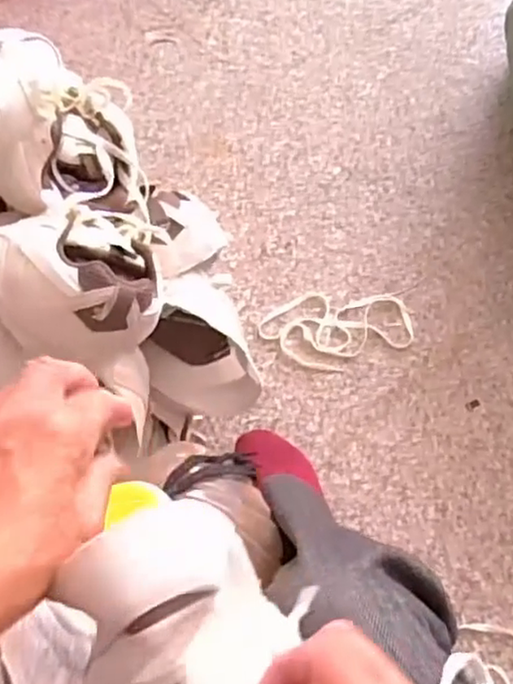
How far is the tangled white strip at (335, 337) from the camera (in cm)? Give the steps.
Edges: (255, 331), (414, 333)
True size ≈ 23.8 cm
Size in pixels = √((414 - 255)² + (333 - 331)²) = 159 px
Focal length ≈ 640 px
Distance from the camera = focal length × true size / size in pixels = 640 × 23.8 / 159 = 95.8 cm
